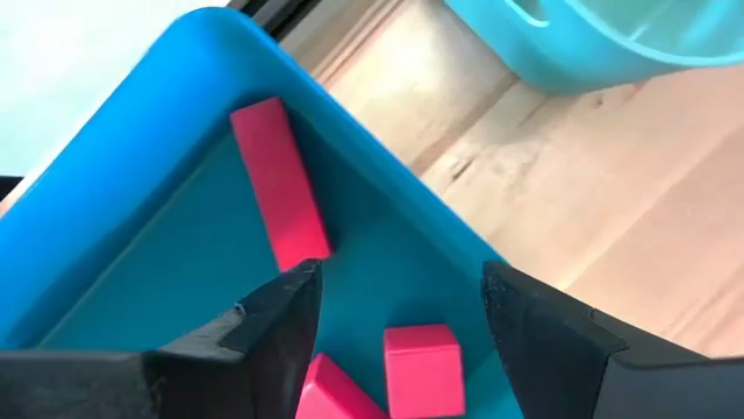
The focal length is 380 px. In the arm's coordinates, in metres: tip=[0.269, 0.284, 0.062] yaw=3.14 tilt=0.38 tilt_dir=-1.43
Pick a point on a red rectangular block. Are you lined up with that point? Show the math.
Red rectangular block: at (264, 137)
Spot straight below the gripper: (405, 256)
Error right in the picture ≈ -0.062 m
Error up in the picture ≈ 0.053 m
Picture right, in the arm's axes = (cos(yaw), sin(yaw)) = (cos(3.14), sin(3.14)) = (-1.000, 0.002)
Picture up, in the arm's axes = (-sin(yaw), cos(yaw)) = (-0.002, -1.000)
Move = error right * picture right + error up * picture up = -0.062 * (-1.000, 0.002) + 0.053 * (-0.002, -1.000) = (0.062, -0.053) m
Goal = tip + move = (0.269, 0.284) + (0.062, -0.053) = (0.331, 0.231) m
Distance to move = sqrt(0.062^2 + (-0.053)^2) = 0.082 m
Lined up (within 0.02 m)? 0.082 >= 0.02, so no
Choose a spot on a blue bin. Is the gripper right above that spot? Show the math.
Blue bin: at (135, 242)
Spot straight below the gripper: (405, 256)
Error right in the picture ≈ -0.133 m
Error up in the picture ≈ 0.007 m
Picture right, in the arm's axes = (cos(yaw), sin(yaw)) = (cos(3.14), sin(3.14)) = (-1.000, 0.002)
Picture up, in the arm's axes = (-sin(yaw), cos(yaw)) = (-0.002, -1.000)
Move = error right * picture right + error up * picture up = -0.133 * (-1.000, 0.002) + 0.007 * (-0.002, -1.000) = (0.133, -0.007) m
Goal = tip + move = (0.269, 0.284) + (0.133, -0.007) = (0.402, 0.277) m
Distance to move = sqrt(0.133^2 + (-0.007)^2) = 0.133 m
Lined up (within 0.02 m)? 0.133 >= 0.02, so no
